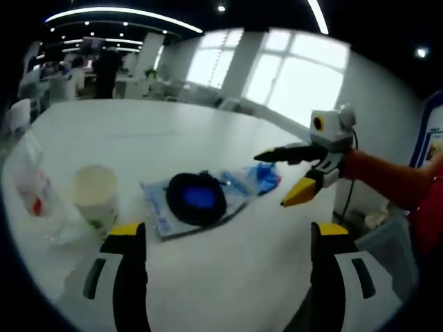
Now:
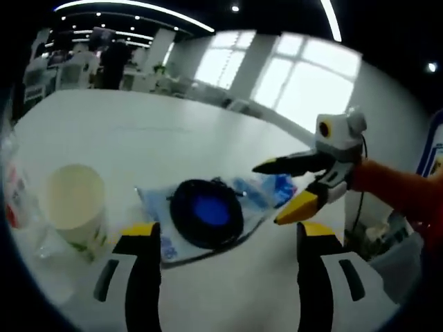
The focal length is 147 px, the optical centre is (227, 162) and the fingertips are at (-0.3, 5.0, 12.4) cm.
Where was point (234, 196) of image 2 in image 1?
[219, 185]
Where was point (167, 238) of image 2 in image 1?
[163, 219]
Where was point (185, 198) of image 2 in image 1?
[177, 188]
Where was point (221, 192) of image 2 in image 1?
[207, 182]
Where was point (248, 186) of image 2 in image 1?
[233, 177]
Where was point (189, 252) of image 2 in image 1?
[181, 228]
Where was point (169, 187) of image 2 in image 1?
[164, 180]
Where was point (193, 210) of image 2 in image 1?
[184, 197]
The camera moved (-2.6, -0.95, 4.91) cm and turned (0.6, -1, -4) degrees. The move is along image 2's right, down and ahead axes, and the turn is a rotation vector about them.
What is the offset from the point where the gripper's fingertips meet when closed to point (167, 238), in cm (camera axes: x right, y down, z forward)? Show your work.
Match in image 1: (163, 219)
Lens distortion: too large to triangulate
Depth by eye ~ 14.1 cm
Right of the camera ~ -6.8 cm
Down from the camera ~ 8.7 cm
Offset = (right, down, depth) - fingertips = (-6.8, 8.7, 14.1) - (-0.3, 5.0, 12.4) = (-6.5, 3.7, 1.7) cm
Between the fingers? no
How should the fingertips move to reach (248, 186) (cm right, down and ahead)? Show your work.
Match in image 1: (233, 177)
Lens distortion: small
Without the rotation = (233, 177) rotated by (-0.6, 1, 4) degrees = (234, 179)
Shift in x = 234 - 248 = -14 px
Pixels from centre = 234 - 227 = 7 px
Depth = (focal length * move right - pixels from centre * move ahead) / shift = (147 * (-2.6) - 7 * 4.91) / (-14) = (-382.2 - 34.37) / (-14) = -416.57 / (-14) = 29.8 cm
Right of the camera = (x - centre x) * depth / focal length = (248 - 227) * 29.8 / 147 = 4.3 cm
Down from the camera = (y - centre y) * depth / focal length = (186 - 162) * 29.8 / 147 = 4.9 cm
Offset = (right, down, depth) - fingertips = (4.3, 4.9, 29.8) - (-0.3, 5.0, 12.4) = (4.6, -0.1, 17.4) cm
Between the fingers? no
